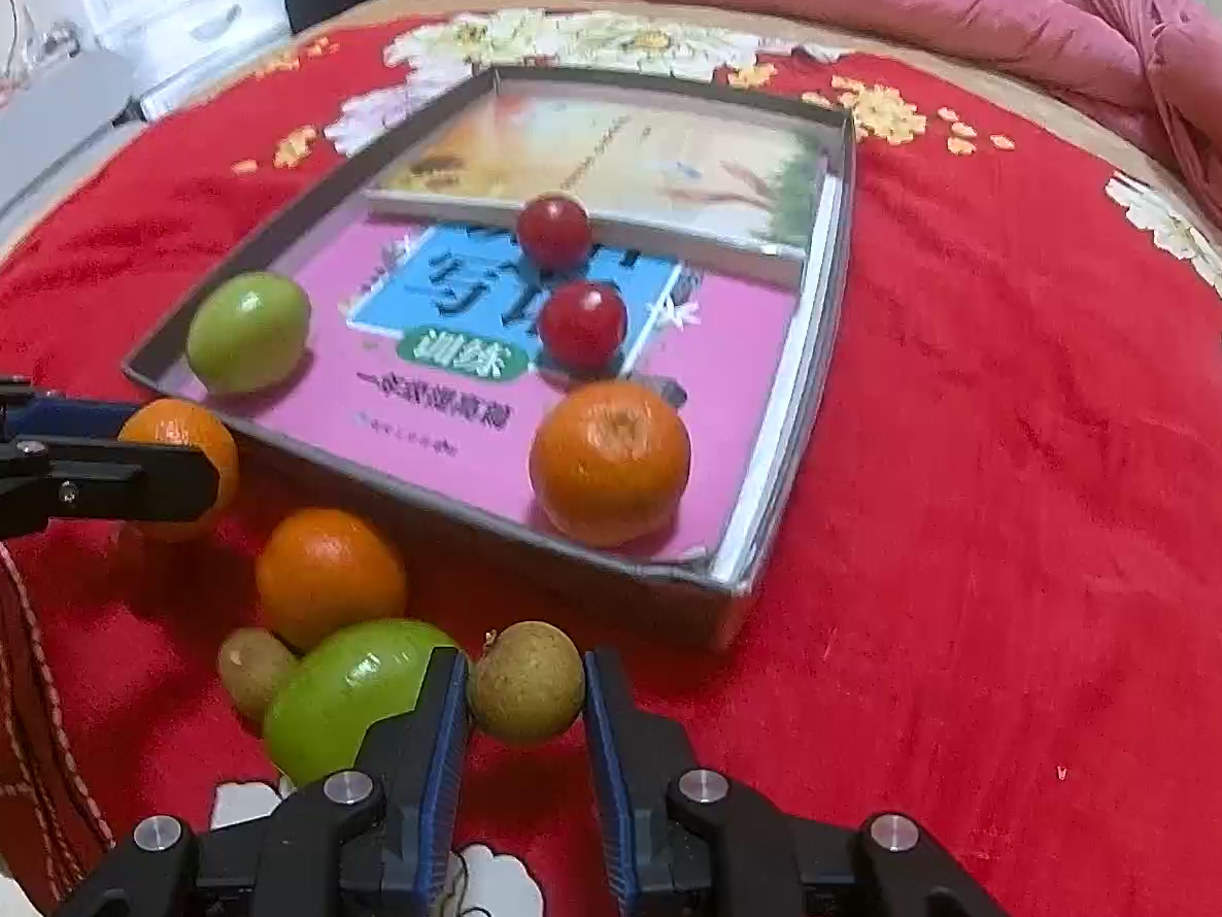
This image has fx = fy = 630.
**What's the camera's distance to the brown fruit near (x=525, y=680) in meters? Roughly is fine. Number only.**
0.11

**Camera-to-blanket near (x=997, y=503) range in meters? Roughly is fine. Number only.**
0.16

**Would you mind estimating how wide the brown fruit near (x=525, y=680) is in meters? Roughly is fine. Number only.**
0.02

